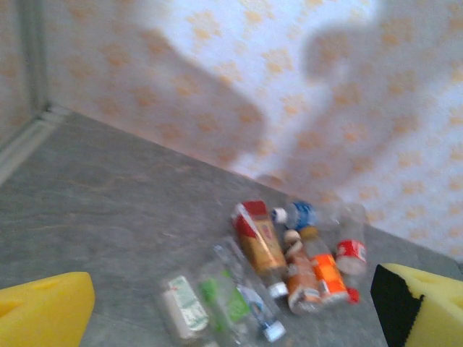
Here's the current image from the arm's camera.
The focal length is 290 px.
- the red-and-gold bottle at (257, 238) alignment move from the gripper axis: 4.7 centimeters right, 26.4 centimeters down
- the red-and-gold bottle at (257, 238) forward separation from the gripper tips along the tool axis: 35.2 centimeters
